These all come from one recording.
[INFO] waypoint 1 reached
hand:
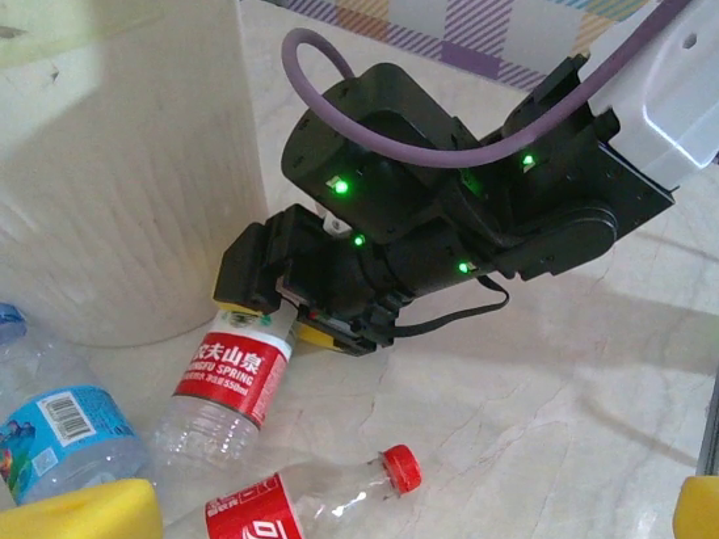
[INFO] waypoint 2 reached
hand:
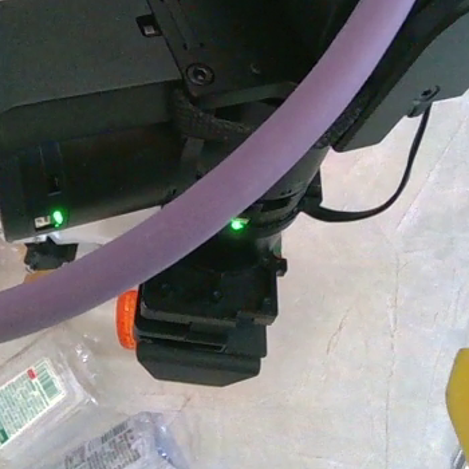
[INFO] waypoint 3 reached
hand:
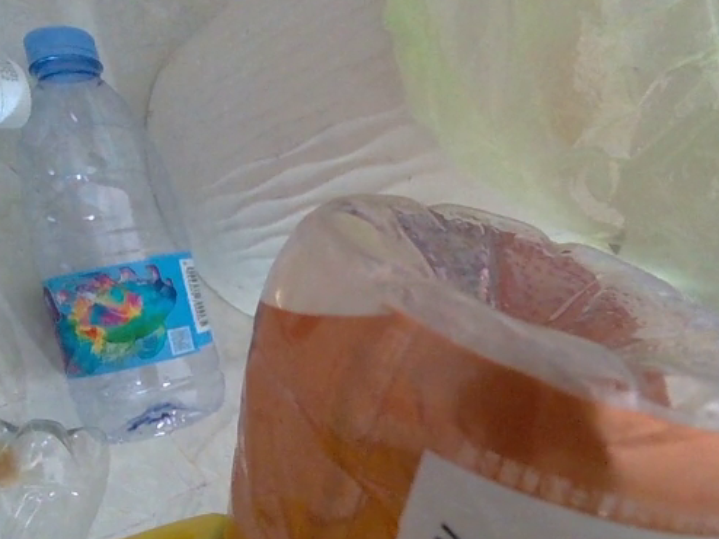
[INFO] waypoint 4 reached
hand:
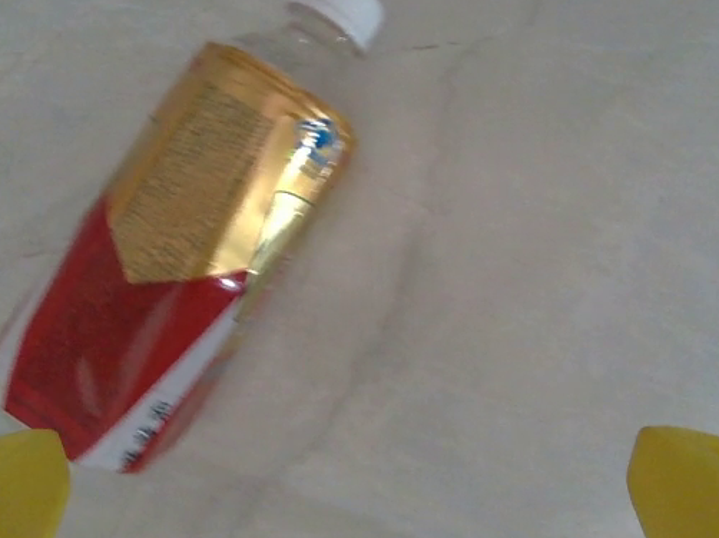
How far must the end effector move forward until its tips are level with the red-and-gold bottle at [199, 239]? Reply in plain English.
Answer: The remaining forward travel before the fingers are even with the red-and-gold bottle at [199, 239] is 0.086 m.
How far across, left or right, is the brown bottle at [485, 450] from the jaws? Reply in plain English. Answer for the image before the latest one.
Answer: Taken left-right from the claw, the brown bottle at [485, 450] is located 0.007 m to the right.
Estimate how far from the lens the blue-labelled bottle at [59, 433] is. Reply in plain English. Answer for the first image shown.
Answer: Along the camera's viewing axis, the blue-labelled bottle at [59, 433] is 0.296 m out.
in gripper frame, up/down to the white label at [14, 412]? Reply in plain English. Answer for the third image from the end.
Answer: In the gripper's frame, the white label at [14, 412] sits relative to its pointing line, up or down, at 0.178 m down.
